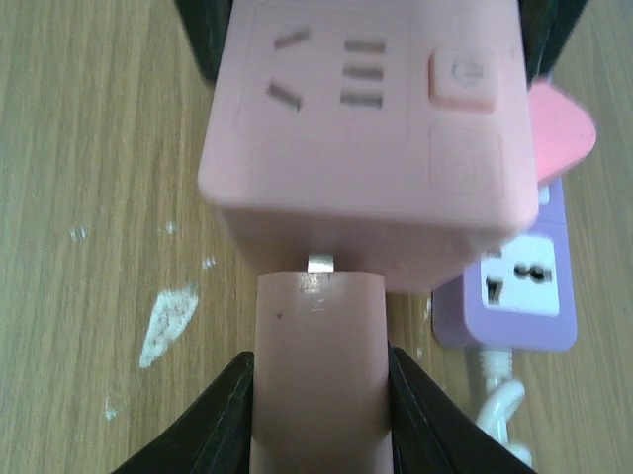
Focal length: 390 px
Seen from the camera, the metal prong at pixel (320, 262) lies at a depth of 8 cm.
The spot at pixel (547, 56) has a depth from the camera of 8 cm.
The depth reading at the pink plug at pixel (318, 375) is 7 cm.
